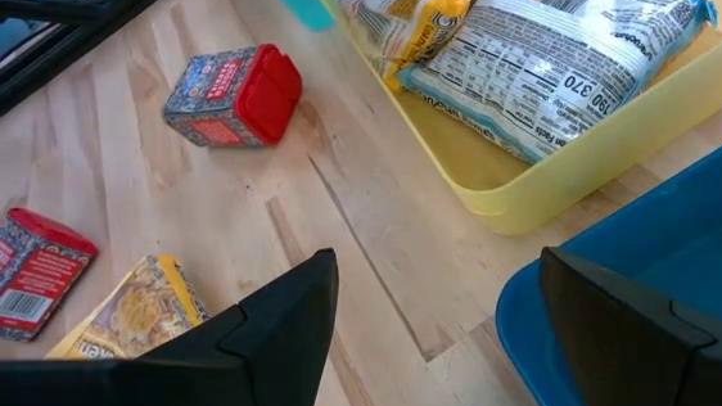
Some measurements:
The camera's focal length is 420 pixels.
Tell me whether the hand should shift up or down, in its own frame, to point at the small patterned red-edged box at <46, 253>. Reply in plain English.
For pointing at the small patterned red-edged box at <46, 253>, the required vertical shift in the end effector's frame is down.
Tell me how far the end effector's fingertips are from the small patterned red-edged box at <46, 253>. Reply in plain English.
The small patterned red-edged box at <46, 253> sits 335 millimeters from the gripper's fingertips.
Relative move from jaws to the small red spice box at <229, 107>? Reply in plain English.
The gripper-frame move from the fingertips to the small red spice box at <229, 107> is 132 millimeters to the left, 16 millimeters up and 189 millimeters forward.
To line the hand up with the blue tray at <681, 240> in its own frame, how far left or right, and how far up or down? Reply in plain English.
The alignment correction needed for the blue tray at <681, 240> in the end effector's frame is 106 millimeters to the right and 23 millimeters down.
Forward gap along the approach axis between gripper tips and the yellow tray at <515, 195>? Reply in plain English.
Along where the gripper points, the separation between its tips and the yellow tray at <515, 195> is 60 millimeters.
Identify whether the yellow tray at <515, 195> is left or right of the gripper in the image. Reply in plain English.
Horizontally, the yellow tray at <515, 195> is offset from the gripper to the right.
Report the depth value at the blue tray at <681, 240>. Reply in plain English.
The blue tray at <681, 240> sits 177 millimeters from the camera.
